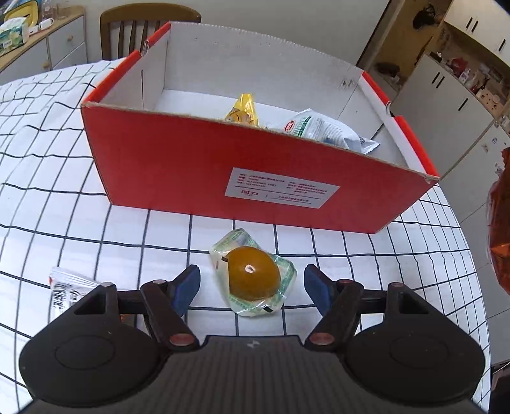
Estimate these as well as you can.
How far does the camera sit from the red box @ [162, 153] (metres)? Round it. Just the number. 0.13
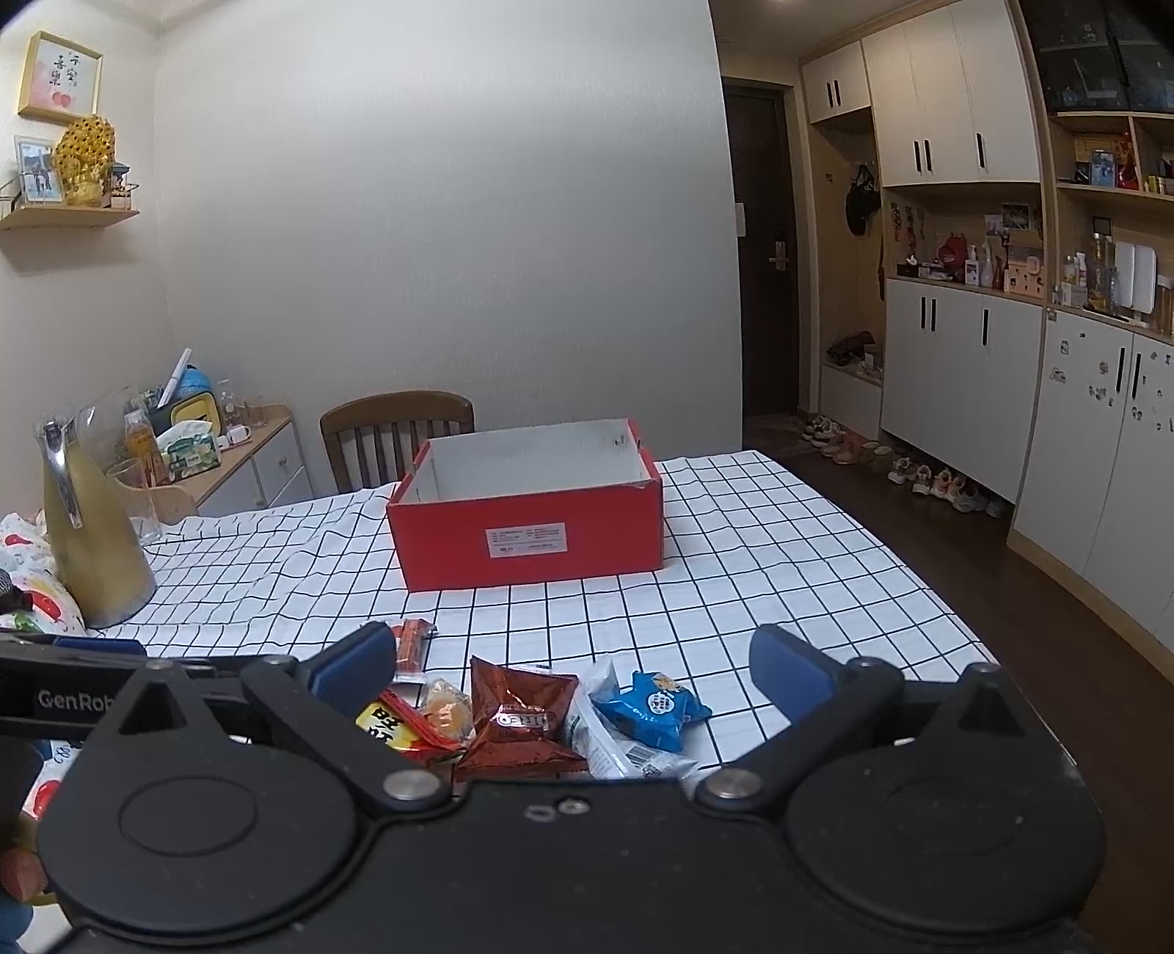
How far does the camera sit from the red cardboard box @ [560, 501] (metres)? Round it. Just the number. 0.52
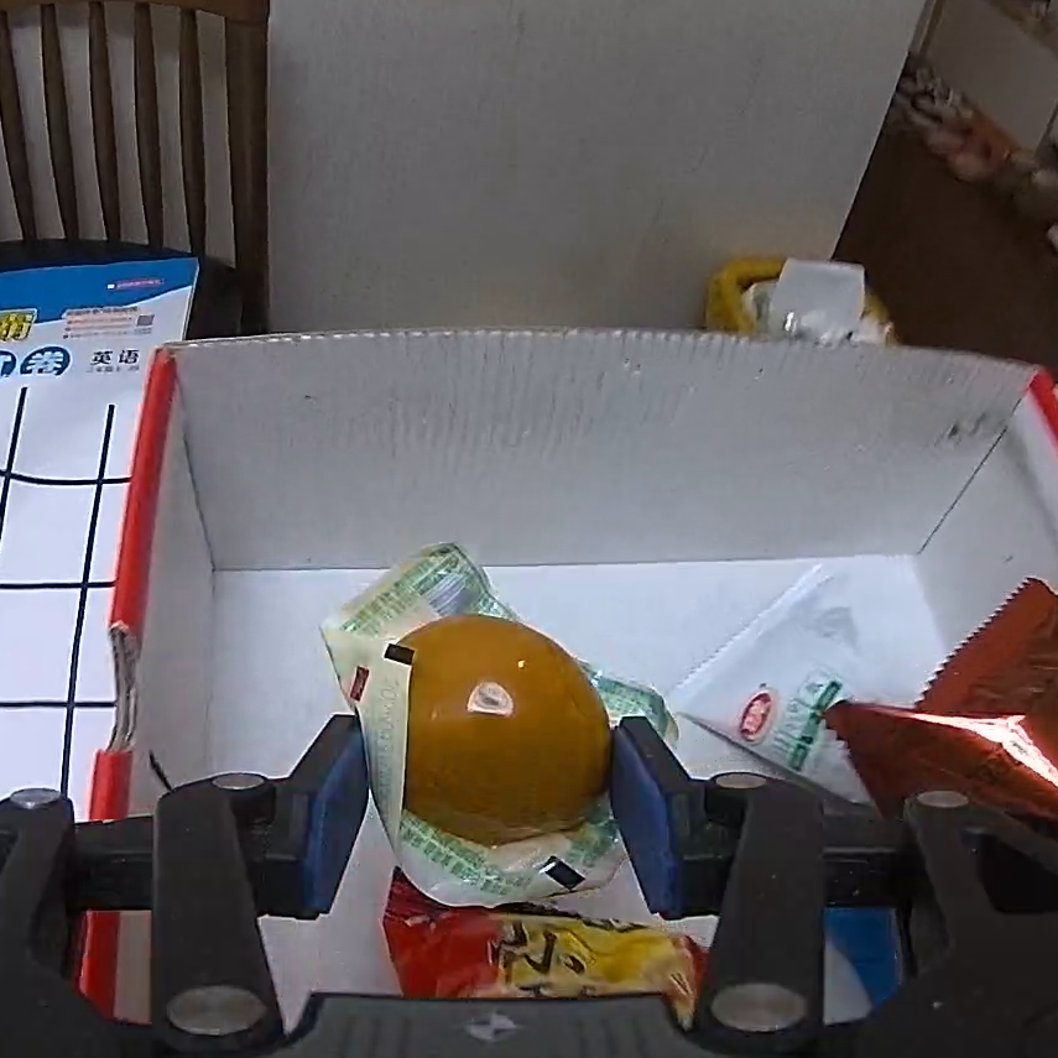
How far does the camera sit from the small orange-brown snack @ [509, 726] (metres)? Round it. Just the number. 0.13
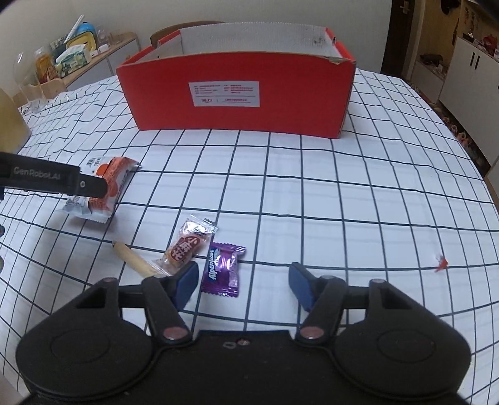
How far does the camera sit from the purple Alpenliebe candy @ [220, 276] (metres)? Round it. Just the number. 0.17
